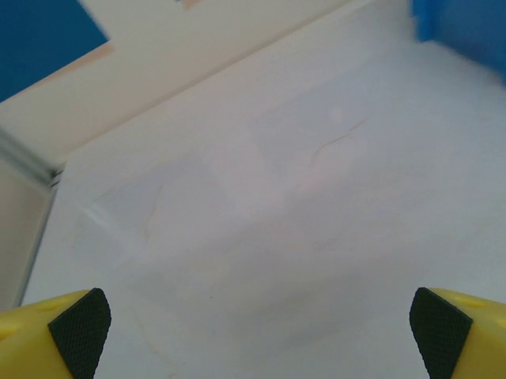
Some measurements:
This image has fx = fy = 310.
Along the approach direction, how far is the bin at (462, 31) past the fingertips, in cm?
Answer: 29.6 cm
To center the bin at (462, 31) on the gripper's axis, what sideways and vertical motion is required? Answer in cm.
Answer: 21.7 cm right / 8.1 cm up
